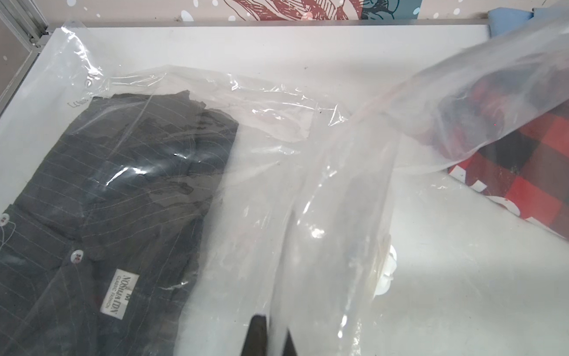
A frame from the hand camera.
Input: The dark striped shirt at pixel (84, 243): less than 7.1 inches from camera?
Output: no
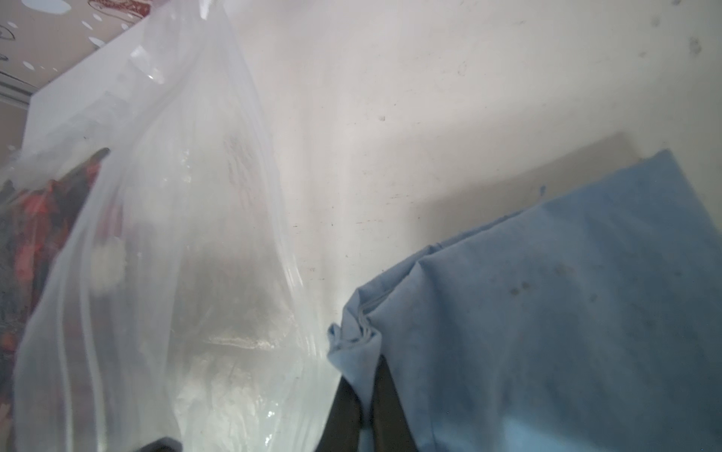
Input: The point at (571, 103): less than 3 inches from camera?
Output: no
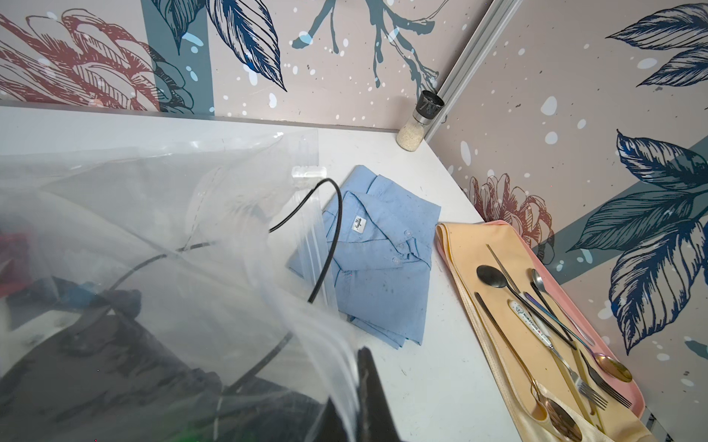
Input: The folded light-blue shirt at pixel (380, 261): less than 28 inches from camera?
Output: yes
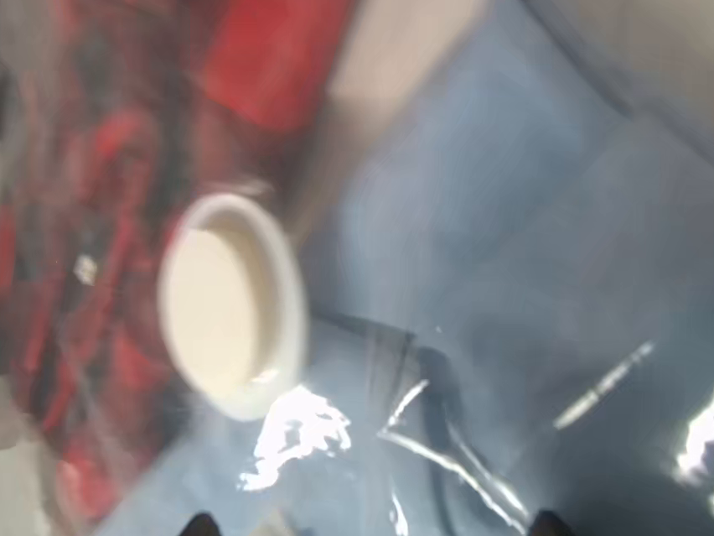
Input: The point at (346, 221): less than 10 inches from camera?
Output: yes
